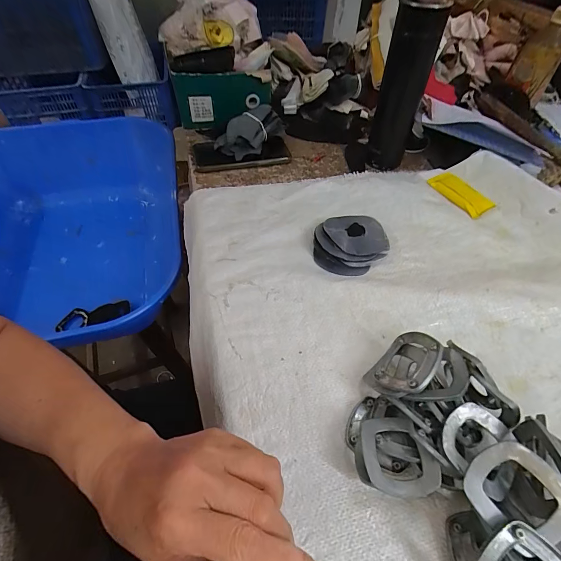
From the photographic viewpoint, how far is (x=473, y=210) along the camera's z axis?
1.651ft

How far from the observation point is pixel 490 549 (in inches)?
8.46

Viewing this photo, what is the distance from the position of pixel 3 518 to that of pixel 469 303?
18.37 inches

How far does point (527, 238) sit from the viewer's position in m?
0.473

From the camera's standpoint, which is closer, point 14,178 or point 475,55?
point 475,55

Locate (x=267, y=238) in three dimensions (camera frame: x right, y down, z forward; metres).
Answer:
(-0.018, -0.058, 0.451)

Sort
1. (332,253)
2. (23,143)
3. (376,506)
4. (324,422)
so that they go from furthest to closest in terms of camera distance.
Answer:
(23,143), (332,253), (324,422), (376,506)

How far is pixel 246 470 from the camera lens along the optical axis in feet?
0.637

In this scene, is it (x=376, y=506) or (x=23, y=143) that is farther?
(x=23, y=143)

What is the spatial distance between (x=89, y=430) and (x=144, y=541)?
89mm

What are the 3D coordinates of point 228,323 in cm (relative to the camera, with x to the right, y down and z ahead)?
(-5.8, 4.8, 36.8)

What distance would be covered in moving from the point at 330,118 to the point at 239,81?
0.195 metres

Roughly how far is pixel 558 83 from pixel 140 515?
1090 millimetres

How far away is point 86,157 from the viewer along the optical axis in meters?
0.820

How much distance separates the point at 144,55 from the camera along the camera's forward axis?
60.11 inches

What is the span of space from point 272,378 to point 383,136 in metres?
0.451

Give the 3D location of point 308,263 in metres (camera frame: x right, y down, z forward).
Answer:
(0.037, -0.023, 0.432)

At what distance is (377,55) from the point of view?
65.6 cm

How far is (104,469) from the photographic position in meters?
0.211

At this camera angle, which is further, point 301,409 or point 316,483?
point 301,409

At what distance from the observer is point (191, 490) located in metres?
0.175

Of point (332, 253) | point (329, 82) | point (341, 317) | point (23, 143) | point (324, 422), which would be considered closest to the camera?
point (324, 422)

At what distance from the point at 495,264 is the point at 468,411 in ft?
0.824
